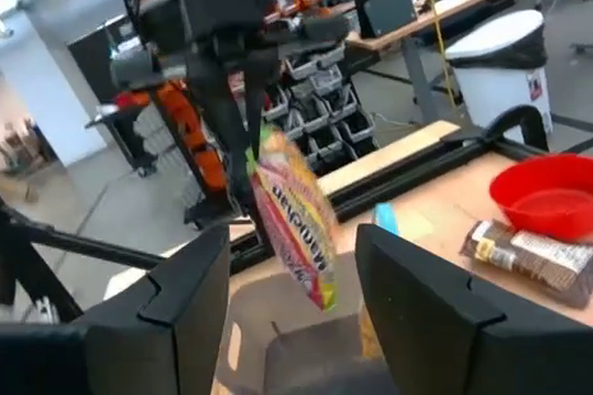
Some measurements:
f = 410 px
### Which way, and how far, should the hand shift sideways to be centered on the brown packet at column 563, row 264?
It comes to 0.290 meters to the right.

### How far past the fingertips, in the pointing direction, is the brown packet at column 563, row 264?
The brown packet at column 563, row 264: 0.242 meters.

